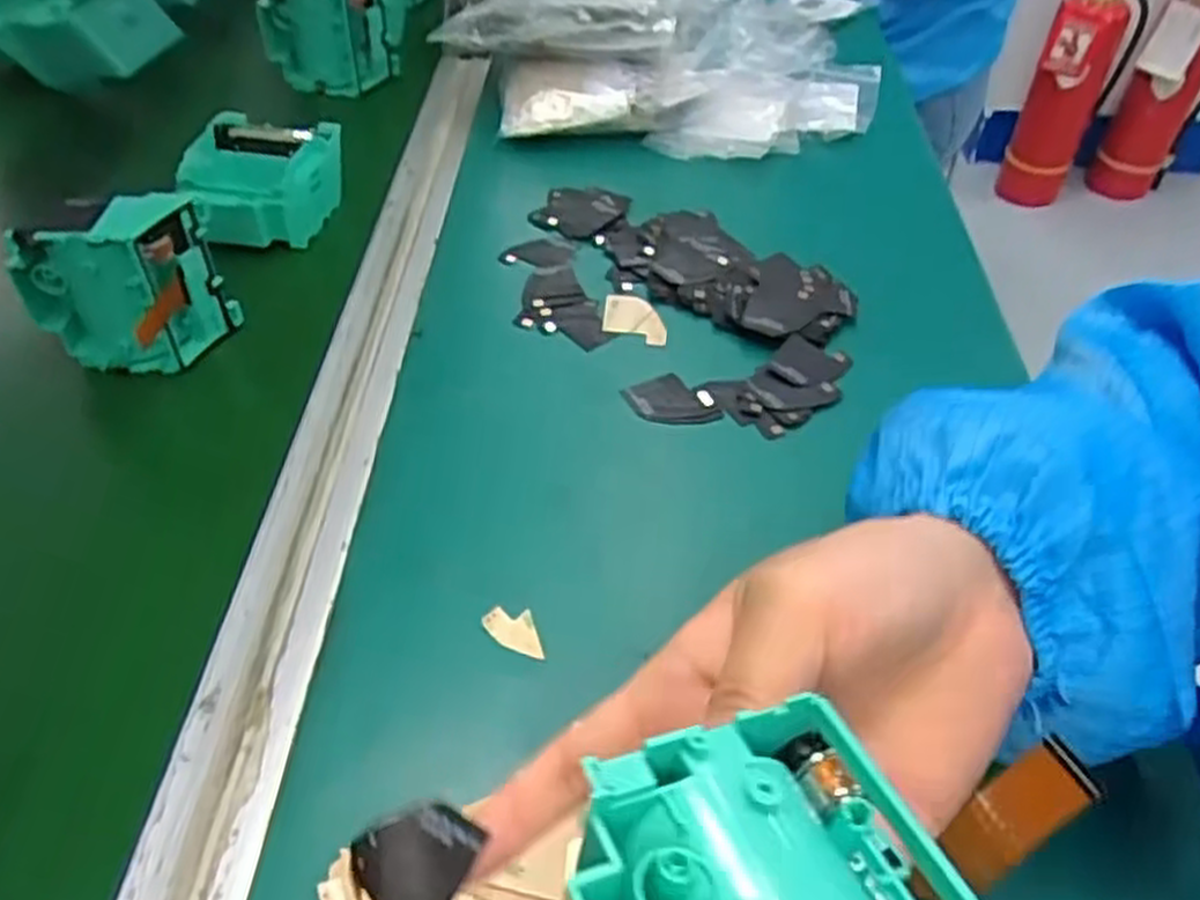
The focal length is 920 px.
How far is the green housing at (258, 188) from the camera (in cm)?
51.5
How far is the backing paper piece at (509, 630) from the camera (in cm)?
33.5
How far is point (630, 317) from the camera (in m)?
0.465
